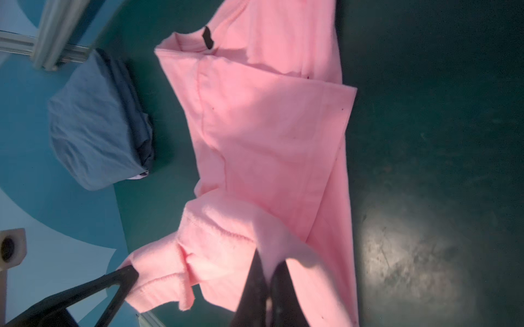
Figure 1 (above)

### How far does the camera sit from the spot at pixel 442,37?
117 millimetres

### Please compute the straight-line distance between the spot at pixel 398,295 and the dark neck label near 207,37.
300 millimetres

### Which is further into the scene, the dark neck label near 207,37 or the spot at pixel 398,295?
the dark neck label near 207,37

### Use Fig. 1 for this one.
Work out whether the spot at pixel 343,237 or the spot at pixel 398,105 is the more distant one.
the spot at pixel 343,237

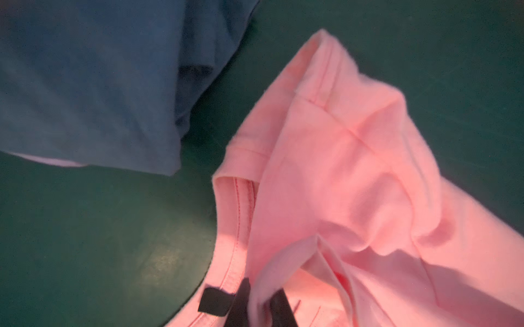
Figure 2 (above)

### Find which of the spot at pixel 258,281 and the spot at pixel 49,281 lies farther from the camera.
the spot at pixel 49,281

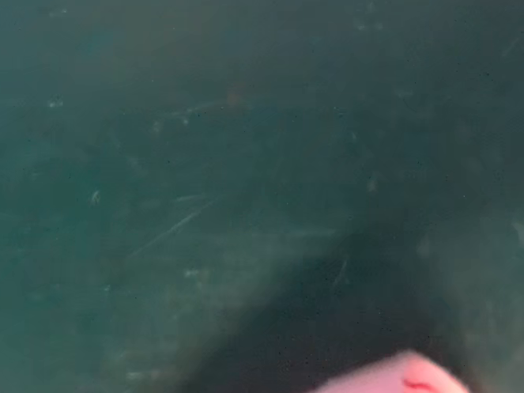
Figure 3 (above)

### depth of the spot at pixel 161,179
154 millimetres

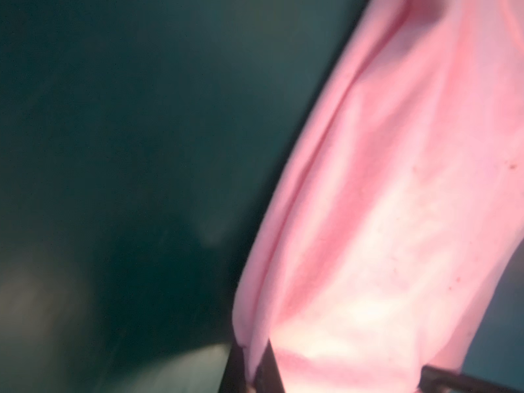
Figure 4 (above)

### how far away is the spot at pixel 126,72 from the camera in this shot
61 millimetres

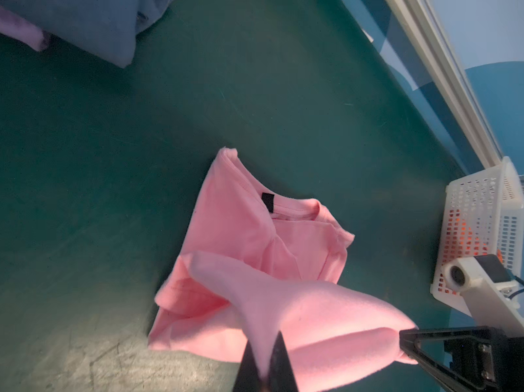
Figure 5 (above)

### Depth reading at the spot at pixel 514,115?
470 millimetres

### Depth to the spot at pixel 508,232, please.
556 millimetres

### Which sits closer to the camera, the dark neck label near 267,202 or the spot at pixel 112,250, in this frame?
the spot at pixel 112,250

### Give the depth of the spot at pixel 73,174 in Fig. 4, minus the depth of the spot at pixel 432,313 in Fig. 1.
-84 millimetres

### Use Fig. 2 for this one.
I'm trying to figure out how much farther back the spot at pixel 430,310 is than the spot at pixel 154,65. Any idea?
53 millimetres

